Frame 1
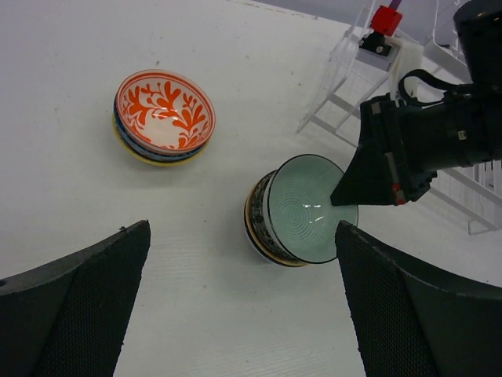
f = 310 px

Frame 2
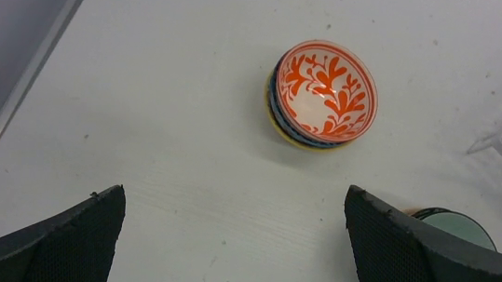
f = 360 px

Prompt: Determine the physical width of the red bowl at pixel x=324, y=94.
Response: 0.119 m

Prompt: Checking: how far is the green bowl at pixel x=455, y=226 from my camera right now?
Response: 0.339 m

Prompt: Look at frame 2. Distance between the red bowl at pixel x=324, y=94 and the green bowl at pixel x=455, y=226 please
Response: 0.195 m

